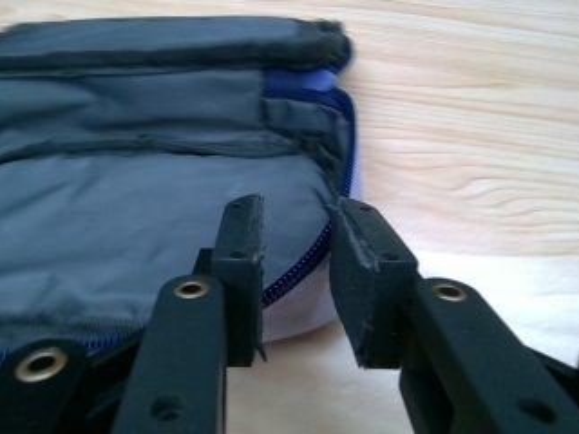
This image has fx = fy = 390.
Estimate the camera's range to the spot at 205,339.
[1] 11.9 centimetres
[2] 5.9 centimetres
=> 2
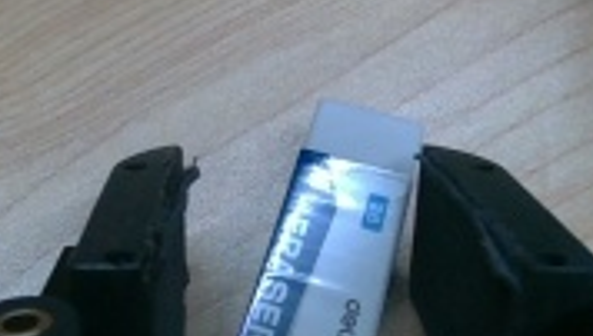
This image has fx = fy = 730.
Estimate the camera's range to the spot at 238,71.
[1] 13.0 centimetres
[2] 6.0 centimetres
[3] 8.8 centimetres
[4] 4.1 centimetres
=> 1
